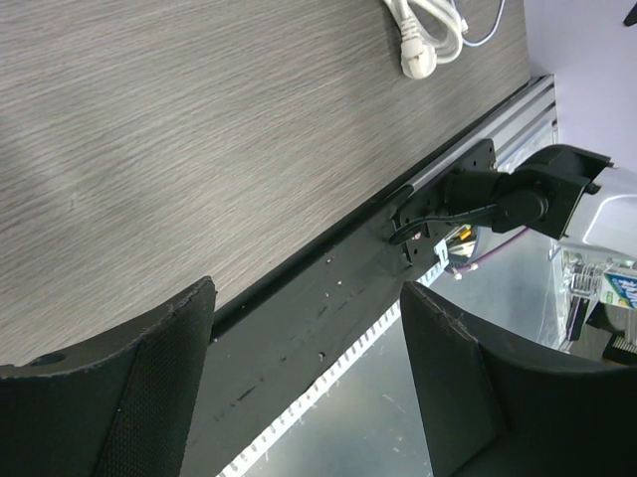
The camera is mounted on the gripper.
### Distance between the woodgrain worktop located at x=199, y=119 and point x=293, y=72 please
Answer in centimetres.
9.0 centimetres

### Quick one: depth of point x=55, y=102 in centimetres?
21.7 centimetres

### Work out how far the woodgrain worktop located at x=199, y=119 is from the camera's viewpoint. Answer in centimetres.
26.9 centimetres

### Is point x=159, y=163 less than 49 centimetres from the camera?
Yes

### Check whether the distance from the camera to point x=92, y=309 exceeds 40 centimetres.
No

